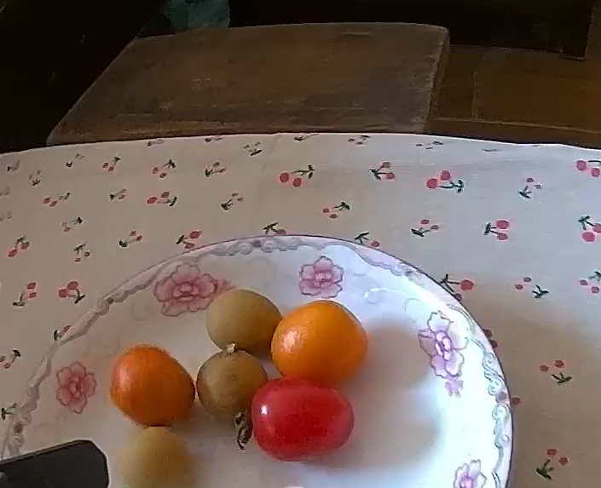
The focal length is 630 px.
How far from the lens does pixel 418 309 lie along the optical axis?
9.43 inches

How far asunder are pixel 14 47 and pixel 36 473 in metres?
0.51

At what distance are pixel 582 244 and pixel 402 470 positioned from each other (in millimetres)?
147

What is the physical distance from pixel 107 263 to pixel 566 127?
636mm

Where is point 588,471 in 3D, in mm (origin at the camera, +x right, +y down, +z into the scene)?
(104, 80, 201)

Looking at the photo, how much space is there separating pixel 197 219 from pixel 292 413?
0.544ft

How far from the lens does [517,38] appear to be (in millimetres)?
878

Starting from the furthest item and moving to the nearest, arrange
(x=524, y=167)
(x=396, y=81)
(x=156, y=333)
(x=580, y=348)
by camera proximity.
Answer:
(x=396, y=81)
(x=524, y=167)
(x=156, y=333)
(x=580, y=348)

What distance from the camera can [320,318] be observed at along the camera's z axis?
23.0 cm

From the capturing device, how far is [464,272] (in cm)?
28.5

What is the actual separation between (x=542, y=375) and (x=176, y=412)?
0.14 meters

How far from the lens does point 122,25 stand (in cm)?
70.5

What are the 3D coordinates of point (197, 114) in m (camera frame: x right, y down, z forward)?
(-0.071, -0.090, 0.425)

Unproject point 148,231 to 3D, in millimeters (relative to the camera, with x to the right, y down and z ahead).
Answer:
(-85, -9, 349)

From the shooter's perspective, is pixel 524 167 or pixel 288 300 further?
pixel 524 167

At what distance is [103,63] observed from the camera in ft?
2.21

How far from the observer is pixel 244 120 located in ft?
1.34

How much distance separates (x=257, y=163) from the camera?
0.37 meters

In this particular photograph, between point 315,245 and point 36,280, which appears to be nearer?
point 315,245

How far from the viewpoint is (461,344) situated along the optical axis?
219 millimetres

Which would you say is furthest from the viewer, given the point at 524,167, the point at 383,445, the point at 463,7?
the point at 463,7

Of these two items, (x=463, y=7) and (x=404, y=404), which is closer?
(x=404, y=404)

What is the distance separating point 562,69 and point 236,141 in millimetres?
653
